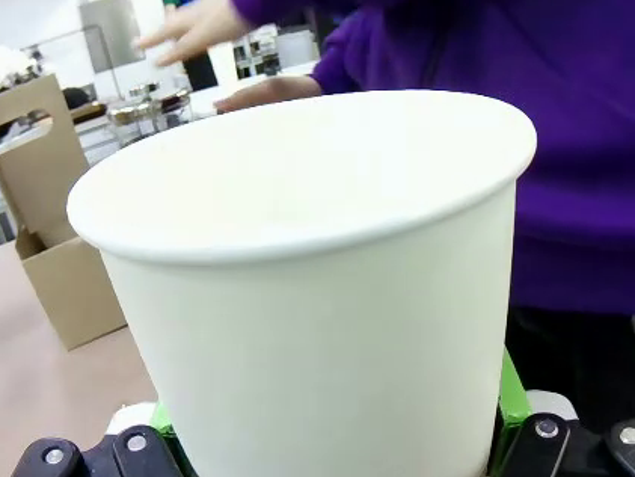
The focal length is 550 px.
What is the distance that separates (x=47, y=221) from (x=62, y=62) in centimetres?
582.4

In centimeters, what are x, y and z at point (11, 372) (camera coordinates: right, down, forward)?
(-26.8, 12.0, 42.1)

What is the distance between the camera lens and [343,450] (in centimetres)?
7.5

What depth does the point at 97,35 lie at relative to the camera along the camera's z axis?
543.1cm

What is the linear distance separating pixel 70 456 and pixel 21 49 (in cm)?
638.1

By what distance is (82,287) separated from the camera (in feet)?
1.41

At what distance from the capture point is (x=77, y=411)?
355mm

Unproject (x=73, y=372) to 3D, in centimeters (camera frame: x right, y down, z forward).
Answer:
(-19.6, 10.9, 40.4)

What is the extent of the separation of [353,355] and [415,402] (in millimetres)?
14

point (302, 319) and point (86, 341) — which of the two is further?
point (86, 341)

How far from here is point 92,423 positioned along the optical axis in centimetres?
34.0

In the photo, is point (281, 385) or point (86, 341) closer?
point (281, 385)

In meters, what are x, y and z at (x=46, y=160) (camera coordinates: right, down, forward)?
(-0.257, -0.071, 0.472)

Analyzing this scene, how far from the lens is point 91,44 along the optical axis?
17.834 feet

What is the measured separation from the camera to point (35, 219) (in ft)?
1.64

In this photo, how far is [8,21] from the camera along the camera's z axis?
5026 millimetres

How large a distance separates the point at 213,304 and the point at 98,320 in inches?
16.79

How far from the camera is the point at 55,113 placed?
0.45m

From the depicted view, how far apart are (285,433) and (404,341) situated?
22 millimetres

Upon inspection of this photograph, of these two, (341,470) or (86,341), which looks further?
(86,341)

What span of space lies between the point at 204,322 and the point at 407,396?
0.096ft
